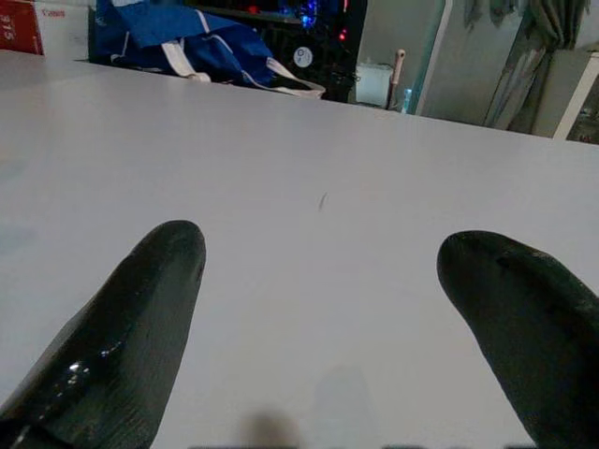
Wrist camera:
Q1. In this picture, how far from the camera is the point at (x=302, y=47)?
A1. Around 921 millimetres.

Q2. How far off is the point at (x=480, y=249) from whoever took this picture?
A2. It's 86 millimetres away.

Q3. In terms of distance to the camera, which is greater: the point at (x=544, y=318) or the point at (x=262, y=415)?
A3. The point at (x=262, y=415) lies farther out.

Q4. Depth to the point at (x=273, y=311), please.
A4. I'd say 185 millimetres.

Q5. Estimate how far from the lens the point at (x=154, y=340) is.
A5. 69 millimetres.

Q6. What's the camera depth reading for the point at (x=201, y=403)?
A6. Maybe 138 millimetres.

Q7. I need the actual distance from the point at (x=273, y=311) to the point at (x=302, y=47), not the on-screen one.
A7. 871 millimetres

